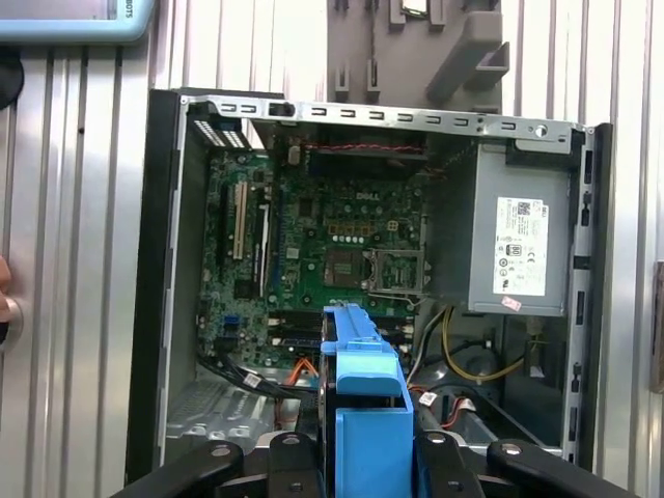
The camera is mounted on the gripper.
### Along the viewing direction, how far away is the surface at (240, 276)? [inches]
18.3 in

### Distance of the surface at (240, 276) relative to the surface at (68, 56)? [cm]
33.5 cm

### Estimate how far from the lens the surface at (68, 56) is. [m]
0.484 m

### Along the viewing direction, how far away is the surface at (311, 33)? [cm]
49.1 cm

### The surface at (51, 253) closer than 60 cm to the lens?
Yes

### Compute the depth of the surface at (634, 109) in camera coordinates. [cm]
49.9 cm

